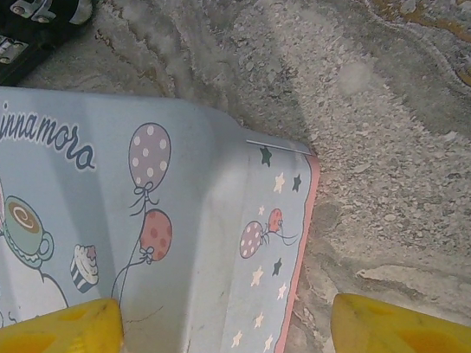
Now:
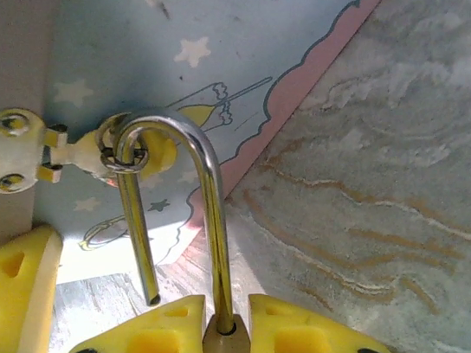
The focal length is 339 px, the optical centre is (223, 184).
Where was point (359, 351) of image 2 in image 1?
on the gripper
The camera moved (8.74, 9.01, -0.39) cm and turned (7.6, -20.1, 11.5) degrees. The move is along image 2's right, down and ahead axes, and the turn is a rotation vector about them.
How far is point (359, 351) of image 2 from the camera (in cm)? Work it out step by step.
In image 1: it moves with the camera, so can't triangulate
Depth by eye ≈ 6.2 cm
